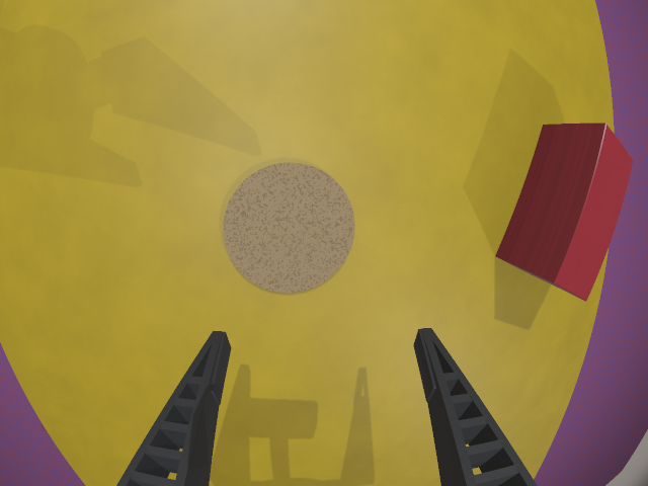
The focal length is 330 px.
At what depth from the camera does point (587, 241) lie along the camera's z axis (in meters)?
0.194

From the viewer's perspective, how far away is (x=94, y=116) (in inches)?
6.96

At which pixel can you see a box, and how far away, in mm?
(568, 206), 200 mm

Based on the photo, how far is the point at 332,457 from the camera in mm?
285

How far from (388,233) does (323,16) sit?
16.1 cm

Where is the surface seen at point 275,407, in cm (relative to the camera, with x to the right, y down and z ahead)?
(-4.1, 13.9, 25.6)

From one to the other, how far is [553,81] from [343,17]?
0.206 m

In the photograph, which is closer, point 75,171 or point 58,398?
point 75,171

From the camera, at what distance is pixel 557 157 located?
0.721ft

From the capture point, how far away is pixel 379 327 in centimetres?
25.5

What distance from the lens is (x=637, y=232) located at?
1.301m

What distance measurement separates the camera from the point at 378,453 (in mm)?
296

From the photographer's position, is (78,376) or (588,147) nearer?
(588,147)

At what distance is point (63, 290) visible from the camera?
19.8 cm

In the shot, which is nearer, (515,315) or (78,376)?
(78,376)

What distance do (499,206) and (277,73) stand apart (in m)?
0.202

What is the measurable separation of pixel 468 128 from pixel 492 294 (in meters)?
0.147

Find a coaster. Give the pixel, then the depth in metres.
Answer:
(289, 227), 0.218 metres

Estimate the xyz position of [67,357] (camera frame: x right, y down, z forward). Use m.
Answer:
(-0.215, 0.096, 0.210)
